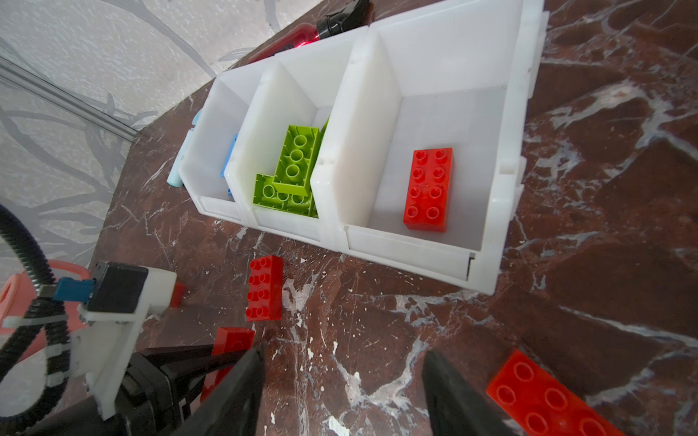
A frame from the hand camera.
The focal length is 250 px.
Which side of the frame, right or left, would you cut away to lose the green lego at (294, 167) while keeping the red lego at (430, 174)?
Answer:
Left.
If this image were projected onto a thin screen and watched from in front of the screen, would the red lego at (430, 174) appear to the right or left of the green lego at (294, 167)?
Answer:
Right.
